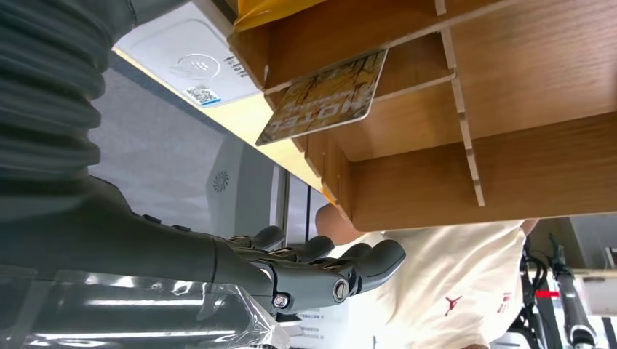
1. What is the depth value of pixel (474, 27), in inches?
6.7 inches
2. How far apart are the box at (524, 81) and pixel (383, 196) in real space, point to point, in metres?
0.118 metres
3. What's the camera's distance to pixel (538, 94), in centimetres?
19.2 centimetres
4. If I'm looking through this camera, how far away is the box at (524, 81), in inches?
7.4 inches
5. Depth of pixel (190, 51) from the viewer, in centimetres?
22.3 centimetres
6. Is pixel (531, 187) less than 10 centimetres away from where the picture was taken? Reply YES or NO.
NO
